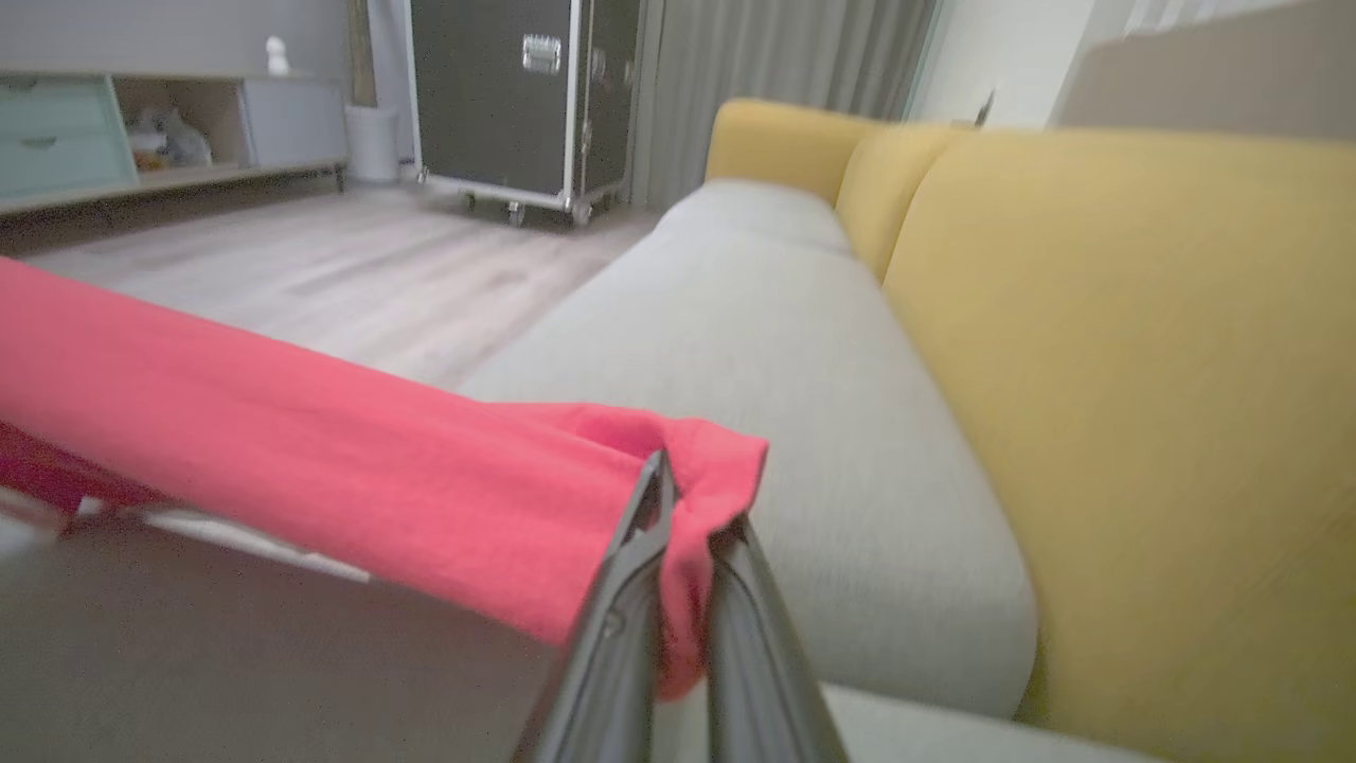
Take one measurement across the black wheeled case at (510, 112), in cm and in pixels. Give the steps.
Physical size: about 102.9 cm
Opposite edges: (415, 112), (629, 112)
Size in the image = 629 - 415 = 214 px
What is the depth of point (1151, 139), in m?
0.541
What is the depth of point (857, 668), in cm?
38.3
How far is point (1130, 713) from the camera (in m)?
0.357
